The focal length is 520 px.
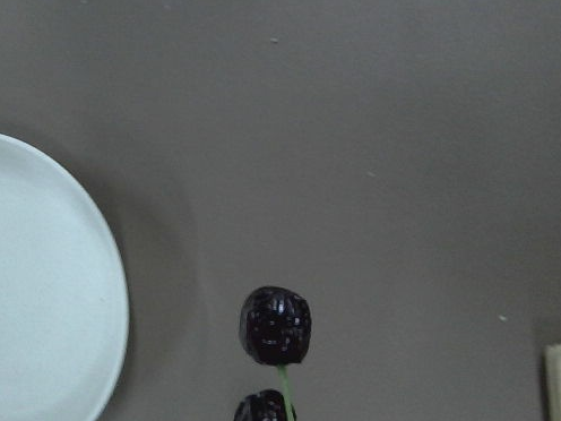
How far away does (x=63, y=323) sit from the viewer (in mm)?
302

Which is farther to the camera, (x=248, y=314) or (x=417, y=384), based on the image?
(x=417, y=384)

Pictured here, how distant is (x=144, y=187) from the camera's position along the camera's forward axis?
30.6cm

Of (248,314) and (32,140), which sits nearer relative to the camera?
(248,314)

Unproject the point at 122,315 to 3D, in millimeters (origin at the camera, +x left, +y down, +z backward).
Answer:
(89, 59, -291)

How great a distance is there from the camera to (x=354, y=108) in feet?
0.95

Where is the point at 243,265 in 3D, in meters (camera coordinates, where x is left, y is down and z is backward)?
(0.021, 0.032, -0.300)

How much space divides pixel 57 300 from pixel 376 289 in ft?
0.61

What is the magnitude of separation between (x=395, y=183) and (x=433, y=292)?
0.06 meters

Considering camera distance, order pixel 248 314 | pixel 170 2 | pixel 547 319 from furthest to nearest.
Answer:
pixel 170 2 > pixel 547 319 > pixel 248 314

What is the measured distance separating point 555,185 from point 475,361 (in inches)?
4.01

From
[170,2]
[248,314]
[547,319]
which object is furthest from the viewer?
[170,2]

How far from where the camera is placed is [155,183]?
0.30 metres

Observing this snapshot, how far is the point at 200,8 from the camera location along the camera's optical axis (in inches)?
11.78

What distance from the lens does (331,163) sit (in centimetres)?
29.3

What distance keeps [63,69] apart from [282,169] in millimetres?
146

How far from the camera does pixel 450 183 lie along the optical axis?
0.937 feet

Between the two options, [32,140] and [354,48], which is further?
[32,140]

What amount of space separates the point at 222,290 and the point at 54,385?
0.11m

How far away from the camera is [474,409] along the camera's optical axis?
28.5 cm

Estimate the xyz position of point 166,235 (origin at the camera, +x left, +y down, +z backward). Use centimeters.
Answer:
(6.7, 1.5, -30.5)

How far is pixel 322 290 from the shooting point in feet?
0.97

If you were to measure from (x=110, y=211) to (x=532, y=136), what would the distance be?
0.24m
